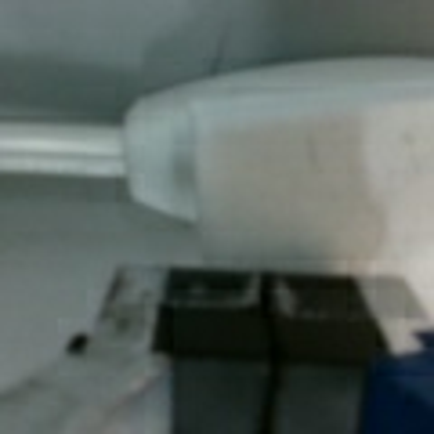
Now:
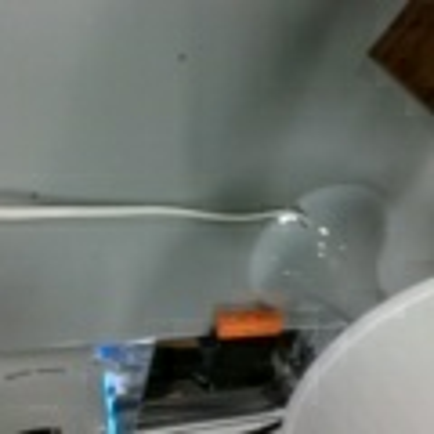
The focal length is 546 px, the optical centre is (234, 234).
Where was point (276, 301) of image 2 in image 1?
out of view
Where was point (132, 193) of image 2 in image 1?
out of view
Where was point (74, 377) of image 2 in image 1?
out of view
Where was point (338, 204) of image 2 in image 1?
out of view
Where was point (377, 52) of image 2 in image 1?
out of view
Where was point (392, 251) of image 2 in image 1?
out of view
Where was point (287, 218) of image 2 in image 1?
out of view
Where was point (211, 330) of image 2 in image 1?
out of view
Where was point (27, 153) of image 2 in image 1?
out of view
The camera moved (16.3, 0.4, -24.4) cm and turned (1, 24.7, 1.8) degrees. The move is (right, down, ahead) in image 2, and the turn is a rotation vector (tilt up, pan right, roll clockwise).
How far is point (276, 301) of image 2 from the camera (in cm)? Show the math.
Match in image 1: out of view, so can't triangulate
Depth by eye ≈ 46.4 cm
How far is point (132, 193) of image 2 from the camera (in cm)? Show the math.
Match in image 1: out of view, so can't triangulate
Depth by eye ≈ 36.5 cm
